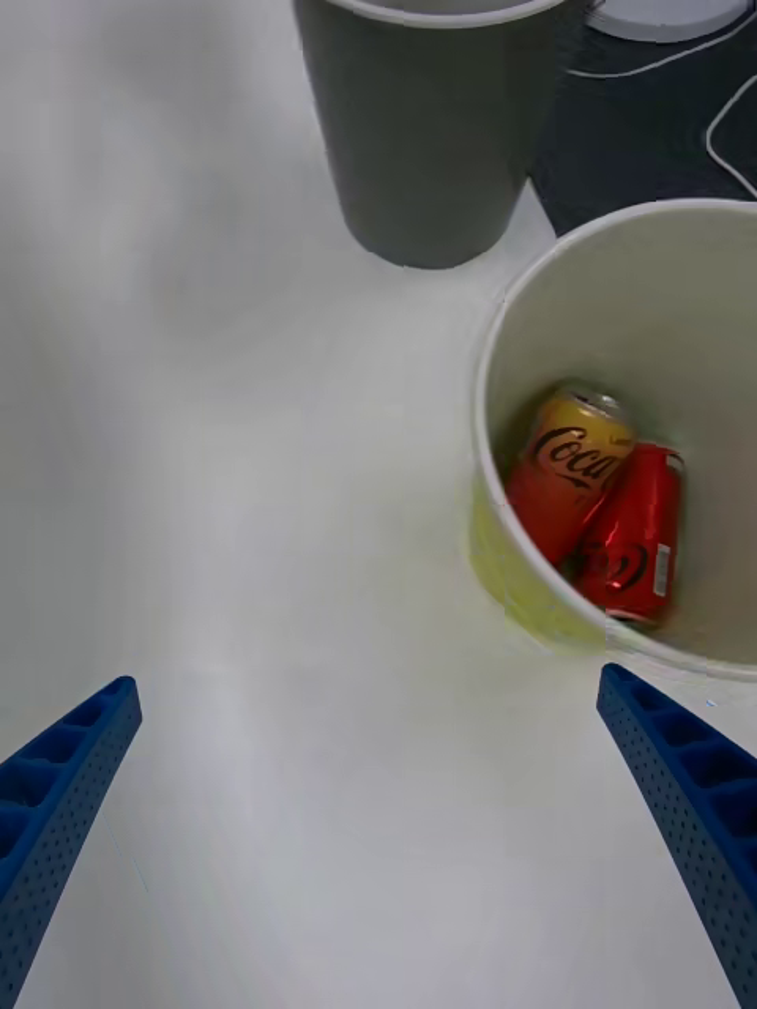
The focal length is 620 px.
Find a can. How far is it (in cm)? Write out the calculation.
Position in the image: (566, 459)
Opposite edges: (525, 448), (601, 493)
Span in the image = √((601 - 525)² + (493 - 448)²) = 88 px
Physical span ≈ 5.2 cm
Depth = focal length × physical span / span in the image = 620 × 5.2 / 88 = 36.6 cm
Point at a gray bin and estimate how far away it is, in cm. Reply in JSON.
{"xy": [426, 141], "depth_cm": 39.6}
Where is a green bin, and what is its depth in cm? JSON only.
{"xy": [492, 475], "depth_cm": 24.1}
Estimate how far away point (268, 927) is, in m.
0.40
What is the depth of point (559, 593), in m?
0.23
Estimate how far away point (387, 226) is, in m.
0.50
